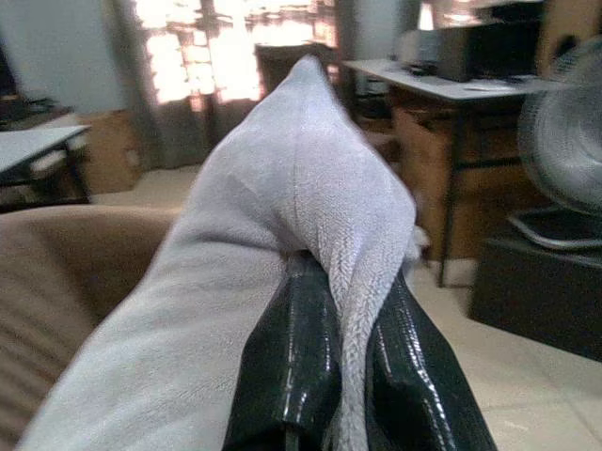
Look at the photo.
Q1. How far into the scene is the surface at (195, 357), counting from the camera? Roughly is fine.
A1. About 10 cm

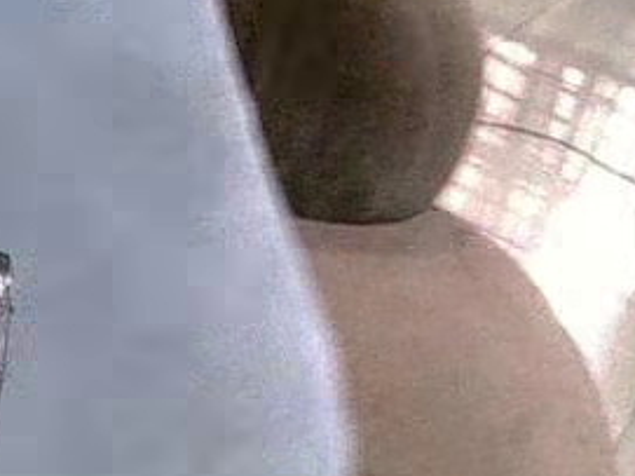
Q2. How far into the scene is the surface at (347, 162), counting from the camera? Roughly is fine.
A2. About 73 cm

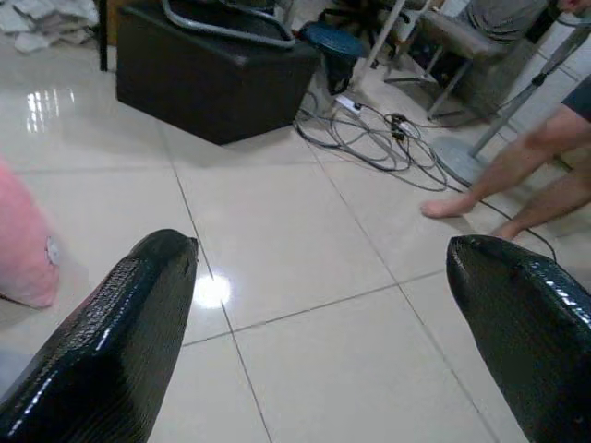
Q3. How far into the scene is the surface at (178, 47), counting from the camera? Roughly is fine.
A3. About 98 cm

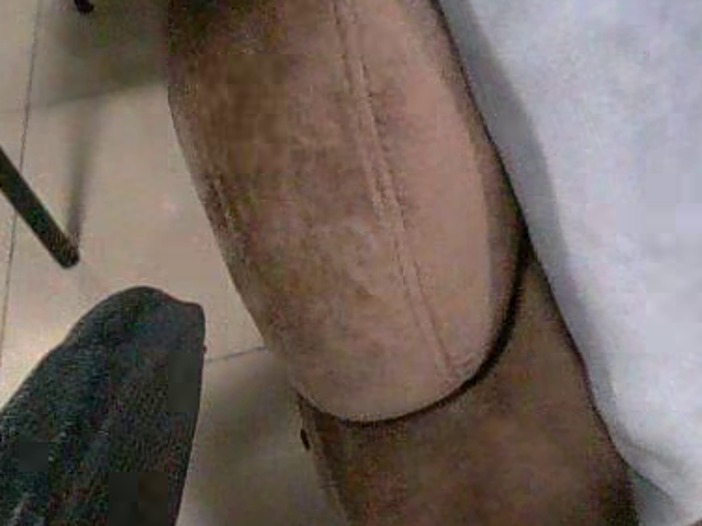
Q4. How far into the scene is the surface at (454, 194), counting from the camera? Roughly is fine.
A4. About 30 cm

